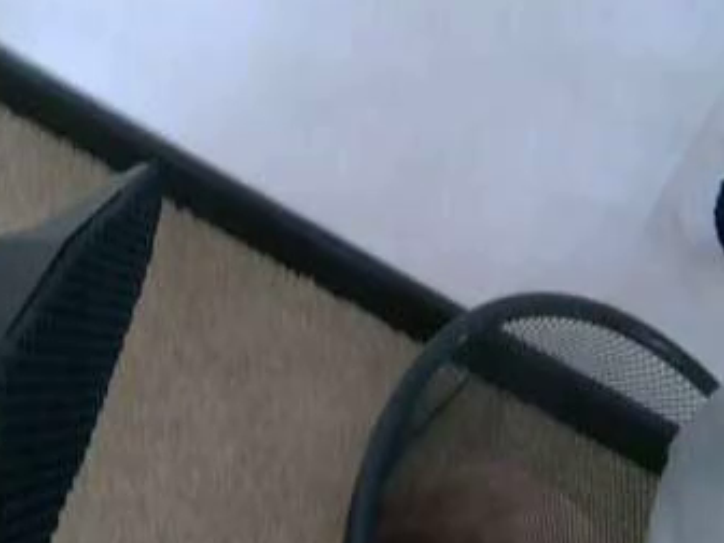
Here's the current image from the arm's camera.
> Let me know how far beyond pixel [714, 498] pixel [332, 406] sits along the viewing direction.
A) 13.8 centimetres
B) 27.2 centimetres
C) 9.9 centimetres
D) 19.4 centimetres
B)
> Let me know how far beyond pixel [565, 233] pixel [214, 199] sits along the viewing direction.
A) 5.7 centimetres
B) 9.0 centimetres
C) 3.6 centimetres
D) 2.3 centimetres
B)
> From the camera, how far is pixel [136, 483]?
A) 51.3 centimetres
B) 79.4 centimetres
A)
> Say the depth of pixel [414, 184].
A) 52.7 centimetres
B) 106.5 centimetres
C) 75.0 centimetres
A)
